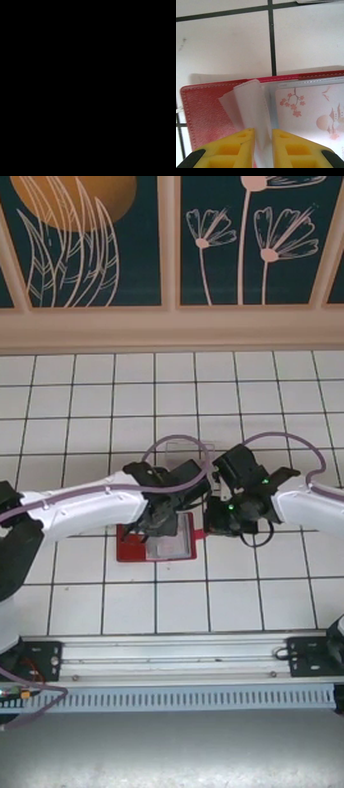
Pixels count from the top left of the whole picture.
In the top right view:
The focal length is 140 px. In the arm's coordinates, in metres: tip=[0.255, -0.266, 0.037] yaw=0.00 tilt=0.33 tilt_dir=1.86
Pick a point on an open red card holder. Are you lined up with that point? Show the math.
Open red card holder: pixel (209, 105)
Where the gripper would land: (264, 129)
Error right in the image ≈ -0.046 m
Error up in the image ≈ 0.014 m
Image right, in the arm's axes = (cos(yaw), sin(yaw)) = (cos(0.00), sin(0.00)) = (1.000, 0.000)
Image up, in the arm's axes = (-sin(yaw), cos(yaw)) = (0.000, 1.000)
Move = error right × image right + error up × image up = -0.046 × (1.000, 0.000) + 0.014 × (0.000, 1.000) = (-0.046, 0.014) m
New position = tip + move = (0.255, -0.266) + (-0.046, 0.014) = (0.209, -0.252) m
Distance to move = √((-0.046)² + 0.014²) = 0.048 m
Lined up (within 0.02 m)? 0.048 ≥ 0.02, so no
